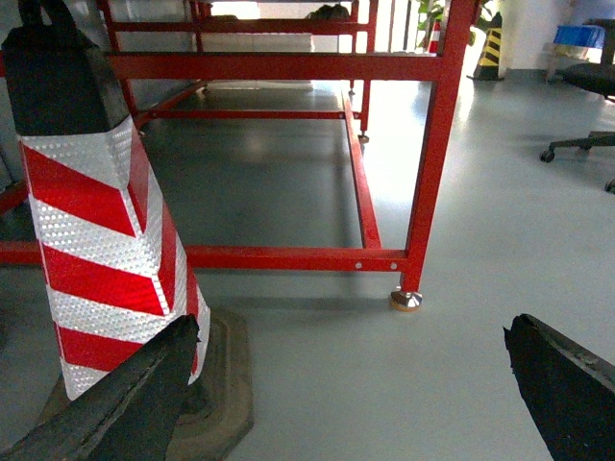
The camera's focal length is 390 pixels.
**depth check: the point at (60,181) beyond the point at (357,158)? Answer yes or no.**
no

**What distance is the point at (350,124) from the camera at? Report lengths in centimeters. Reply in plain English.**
Roughly 191.0 centimeters.

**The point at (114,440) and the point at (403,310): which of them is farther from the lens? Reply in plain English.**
That would be the point at (403,310).

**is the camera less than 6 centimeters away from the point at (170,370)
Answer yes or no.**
no

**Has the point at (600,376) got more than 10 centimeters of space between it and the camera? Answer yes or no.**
no

